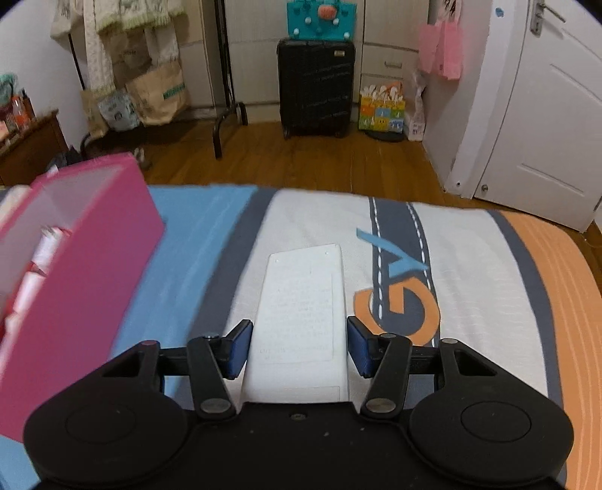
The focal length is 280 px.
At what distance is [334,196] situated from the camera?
0.352 meters

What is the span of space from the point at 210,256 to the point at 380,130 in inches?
55.79

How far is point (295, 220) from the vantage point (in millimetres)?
316

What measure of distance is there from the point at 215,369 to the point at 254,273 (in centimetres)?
19.2

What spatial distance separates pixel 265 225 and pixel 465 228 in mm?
246

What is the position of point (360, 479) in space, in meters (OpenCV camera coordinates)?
(0.011, 0.038, 0.037)

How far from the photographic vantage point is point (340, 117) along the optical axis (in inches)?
49.30

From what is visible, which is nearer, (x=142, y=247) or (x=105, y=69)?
(x=142, y=247)

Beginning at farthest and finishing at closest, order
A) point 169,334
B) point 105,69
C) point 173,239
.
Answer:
point 105,69, point 173,239, point 169,334

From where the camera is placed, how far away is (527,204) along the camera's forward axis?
0.968 m

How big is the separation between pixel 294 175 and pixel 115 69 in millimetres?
1350

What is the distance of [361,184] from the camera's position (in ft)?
3.590

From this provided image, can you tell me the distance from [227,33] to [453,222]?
4.716 feet

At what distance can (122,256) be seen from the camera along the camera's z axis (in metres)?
0.234

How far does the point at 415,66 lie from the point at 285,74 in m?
0.721

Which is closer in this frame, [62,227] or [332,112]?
[62,227]

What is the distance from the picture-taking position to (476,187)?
39.50 inches

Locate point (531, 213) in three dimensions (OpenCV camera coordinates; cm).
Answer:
(113.2, -23.7, 99.0)

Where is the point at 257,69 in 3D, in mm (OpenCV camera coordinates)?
(-209, -1010, 1210)

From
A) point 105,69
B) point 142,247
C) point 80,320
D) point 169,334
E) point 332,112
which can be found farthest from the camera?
point 332,112

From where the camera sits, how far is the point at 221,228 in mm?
308

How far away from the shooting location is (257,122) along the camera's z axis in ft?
4.849

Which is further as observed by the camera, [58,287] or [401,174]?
[401,174]
